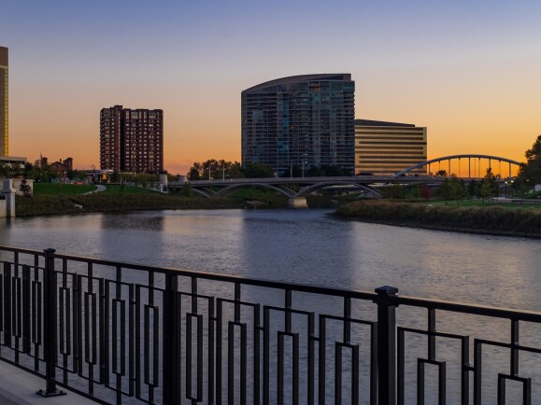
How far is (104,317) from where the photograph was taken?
212 inches

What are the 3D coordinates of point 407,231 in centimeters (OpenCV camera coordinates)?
(1108, 239, 5937)

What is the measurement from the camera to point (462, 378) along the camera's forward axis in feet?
11.3

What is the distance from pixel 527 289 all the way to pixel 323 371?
22.7 m

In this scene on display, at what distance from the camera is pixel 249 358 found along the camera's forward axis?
12973mm

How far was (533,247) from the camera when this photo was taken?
42737 millimetres

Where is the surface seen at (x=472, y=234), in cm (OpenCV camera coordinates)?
(1522, 244, 5566)

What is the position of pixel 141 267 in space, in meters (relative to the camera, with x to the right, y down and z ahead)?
(-0.95, 0.48, 5.35)

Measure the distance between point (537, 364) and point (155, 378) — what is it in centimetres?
978

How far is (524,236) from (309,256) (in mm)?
21399

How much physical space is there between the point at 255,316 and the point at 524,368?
954 cm

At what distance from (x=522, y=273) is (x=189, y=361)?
88.9 ft

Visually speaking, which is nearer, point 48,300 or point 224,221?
point 48,300

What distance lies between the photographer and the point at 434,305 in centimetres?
330

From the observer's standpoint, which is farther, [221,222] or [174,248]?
[221,222]

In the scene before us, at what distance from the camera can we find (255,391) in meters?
4.27

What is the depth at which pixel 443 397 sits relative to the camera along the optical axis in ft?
11.3

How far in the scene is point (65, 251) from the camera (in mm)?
38662

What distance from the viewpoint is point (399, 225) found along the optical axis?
228 feet

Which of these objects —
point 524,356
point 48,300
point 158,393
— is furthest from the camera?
point 524,356

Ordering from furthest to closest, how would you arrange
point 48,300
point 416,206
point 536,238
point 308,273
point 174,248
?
point 416,206
point 536,238
point 174,248
point 308,273
point 48,300

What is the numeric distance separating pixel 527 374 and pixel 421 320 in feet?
17.9

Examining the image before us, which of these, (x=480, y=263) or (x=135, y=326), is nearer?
(x=135, y=326)
